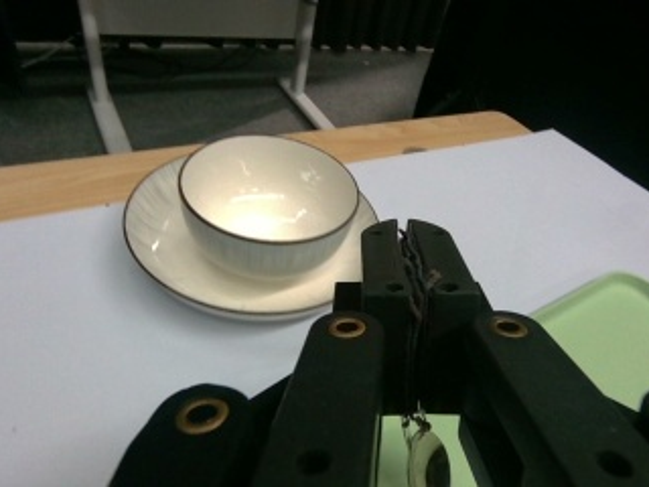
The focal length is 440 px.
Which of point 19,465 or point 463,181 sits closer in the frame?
point 19,465

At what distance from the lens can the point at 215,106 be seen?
1.721 metres

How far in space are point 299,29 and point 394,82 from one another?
0.694 meters

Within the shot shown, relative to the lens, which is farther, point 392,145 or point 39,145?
point 39,145

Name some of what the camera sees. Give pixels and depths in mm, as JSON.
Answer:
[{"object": "saucer", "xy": [159, 260], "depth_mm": 301}, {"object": "white bowl", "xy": [268, 201], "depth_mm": 335}]

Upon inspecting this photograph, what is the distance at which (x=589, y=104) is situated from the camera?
1.048 metres

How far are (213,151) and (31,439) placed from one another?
19.2cm

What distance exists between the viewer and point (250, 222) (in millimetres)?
331

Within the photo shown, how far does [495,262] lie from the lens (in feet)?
1.253

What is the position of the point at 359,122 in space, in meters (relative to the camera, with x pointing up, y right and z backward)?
(0.501, 0.150, -1.824)

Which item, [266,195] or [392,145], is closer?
[266,195]

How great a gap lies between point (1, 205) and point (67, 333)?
158 mm

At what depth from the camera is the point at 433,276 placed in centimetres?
8.5

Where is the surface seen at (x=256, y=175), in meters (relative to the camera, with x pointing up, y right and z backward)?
(0.050, -0.049, -0.330)

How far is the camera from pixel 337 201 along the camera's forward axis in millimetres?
311

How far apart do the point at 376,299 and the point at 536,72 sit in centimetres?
134.3

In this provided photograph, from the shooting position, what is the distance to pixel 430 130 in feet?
1.950

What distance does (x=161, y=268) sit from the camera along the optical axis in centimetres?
29.3
